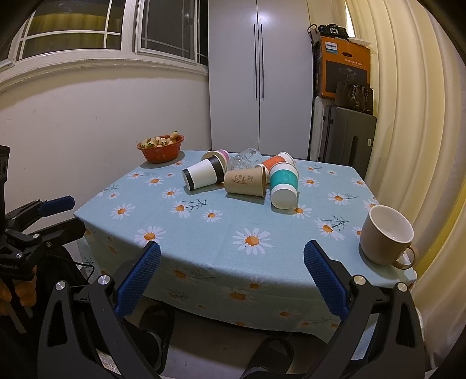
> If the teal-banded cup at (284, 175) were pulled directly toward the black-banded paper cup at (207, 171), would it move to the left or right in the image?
left
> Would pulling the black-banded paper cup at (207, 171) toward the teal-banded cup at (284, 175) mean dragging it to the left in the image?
no
